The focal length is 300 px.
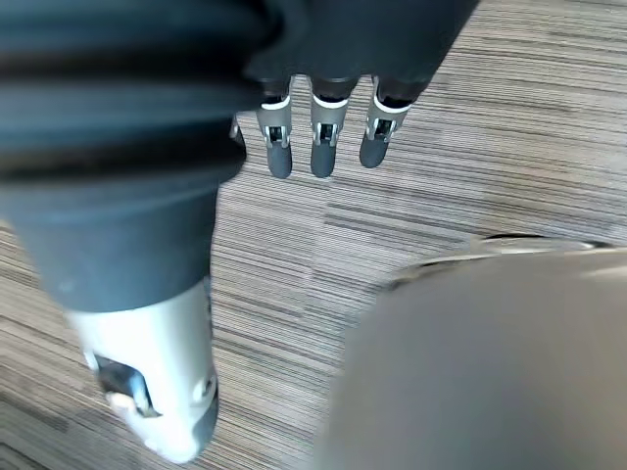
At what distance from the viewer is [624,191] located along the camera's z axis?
1.553 feet

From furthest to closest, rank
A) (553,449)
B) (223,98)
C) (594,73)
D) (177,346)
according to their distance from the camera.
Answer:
(594,73)
(553,449)
(177,346)
(223,98)

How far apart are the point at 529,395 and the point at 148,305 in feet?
0.54

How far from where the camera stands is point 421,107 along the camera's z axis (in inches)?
21.14

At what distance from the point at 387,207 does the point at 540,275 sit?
1.229 feet

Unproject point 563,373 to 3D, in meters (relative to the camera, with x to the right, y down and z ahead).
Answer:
(0.121, 0.060, 0.137)

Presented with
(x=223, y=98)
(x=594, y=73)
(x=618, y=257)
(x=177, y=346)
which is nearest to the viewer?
(x=223, y=98)

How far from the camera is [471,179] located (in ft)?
1.70

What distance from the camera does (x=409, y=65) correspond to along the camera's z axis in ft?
0.26

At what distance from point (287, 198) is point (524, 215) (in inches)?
16.41

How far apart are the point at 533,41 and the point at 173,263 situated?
2.347ft

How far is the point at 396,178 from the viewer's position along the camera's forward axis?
54.2 centimetres

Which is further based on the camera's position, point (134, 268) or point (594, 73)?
point (594, 73)

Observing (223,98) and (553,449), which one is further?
(553,449)

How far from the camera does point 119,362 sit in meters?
0.07

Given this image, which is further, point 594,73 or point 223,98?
point 594,73

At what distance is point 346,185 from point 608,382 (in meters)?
0.47

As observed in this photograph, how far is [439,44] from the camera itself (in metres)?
0.07

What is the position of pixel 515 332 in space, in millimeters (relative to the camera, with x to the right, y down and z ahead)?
(113, 46, 158)

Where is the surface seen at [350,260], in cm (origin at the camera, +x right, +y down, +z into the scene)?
(8.3, 2.7, 55.1)

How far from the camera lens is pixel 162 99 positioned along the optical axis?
0.156 ft

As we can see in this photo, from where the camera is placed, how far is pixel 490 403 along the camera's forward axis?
138mm

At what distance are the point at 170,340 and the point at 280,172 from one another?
131mm
